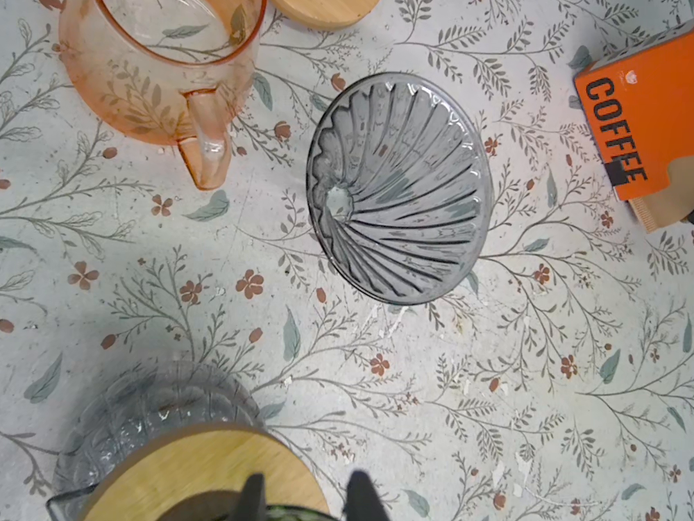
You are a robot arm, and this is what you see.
On which side should I place a label so it stays clear of the round wooden collar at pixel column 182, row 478, left or right?

right

If this photo were rotated a quarter turn anticlockwise, which part would the round wooden collar end up in, bottom or top?

bottom

